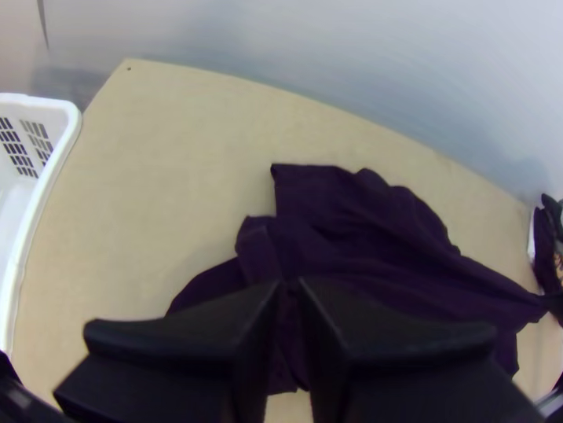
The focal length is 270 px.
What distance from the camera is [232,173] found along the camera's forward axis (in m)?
0.314

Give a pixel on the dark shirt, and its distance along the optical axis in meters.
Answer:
(370, 244), 0.321 meters

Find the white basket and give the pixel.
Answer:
(28, 227)

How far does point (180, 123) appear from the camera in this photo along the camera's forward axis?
1.060ft

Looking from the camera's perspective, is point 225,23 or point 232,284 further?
point 225,23

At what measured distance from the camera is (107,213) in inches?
9.99

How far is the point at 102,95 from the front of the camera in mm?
310

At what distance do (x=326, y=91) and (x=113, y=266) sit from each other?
0.498 meters

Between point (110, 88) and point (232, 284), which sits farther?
point (110, 88)

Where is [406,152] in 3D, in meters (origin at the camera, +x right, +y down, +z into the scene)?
(0.212, -0.101, 0.420)

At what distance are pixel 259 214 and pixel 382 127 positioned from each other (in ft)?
0.905

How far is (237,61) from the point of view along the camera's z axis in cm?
48.4

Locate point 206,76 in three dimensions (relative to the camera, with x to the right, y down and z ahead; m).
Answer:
(-0.116, -0.207, 0.369)

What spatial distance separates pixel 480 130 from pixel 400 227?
435mm

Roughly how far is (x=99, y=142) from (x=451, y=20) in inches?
22.83

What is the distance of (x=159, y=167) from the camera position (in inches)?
11.50

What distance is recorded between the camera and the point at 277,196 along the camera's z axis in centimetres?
31.0

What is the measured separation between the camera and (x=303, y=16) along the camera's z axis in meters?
0.381

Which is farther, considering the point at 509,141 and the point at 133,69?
the point at 509,141
